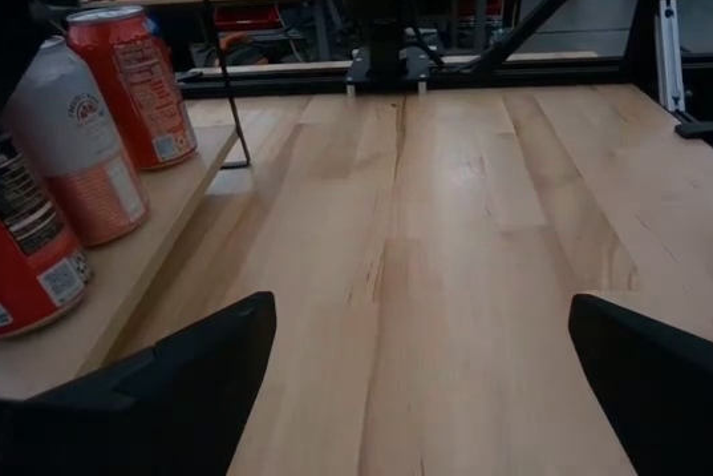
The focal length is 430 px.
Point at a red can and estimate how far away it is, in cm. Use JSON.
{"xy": [27, 274], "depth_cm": 20.9}
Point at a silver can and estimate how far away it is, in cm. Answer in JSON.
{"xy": [59, 119], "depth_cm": 24.1}
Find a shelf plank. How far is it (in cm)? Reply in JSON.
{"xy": [20, 364], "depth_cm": 20.9}
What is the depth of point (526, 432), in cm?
21.7
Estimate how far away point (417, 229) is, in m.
0.365
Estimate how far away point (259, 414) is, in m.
0.233
